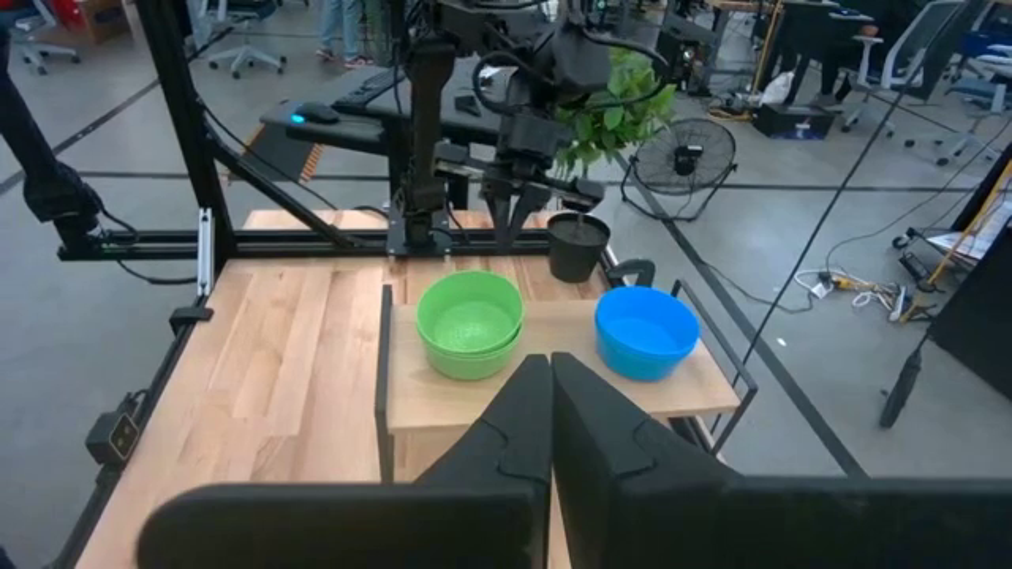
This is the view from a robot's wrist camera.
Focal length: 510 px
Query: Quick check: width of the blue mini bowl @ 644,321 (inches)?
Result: 4.5 in
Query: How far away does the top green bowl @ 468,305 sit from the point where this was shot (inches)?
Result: 24.7 in
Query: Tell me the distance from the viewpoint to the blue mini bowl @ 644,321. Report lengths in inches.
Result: 24.8 in
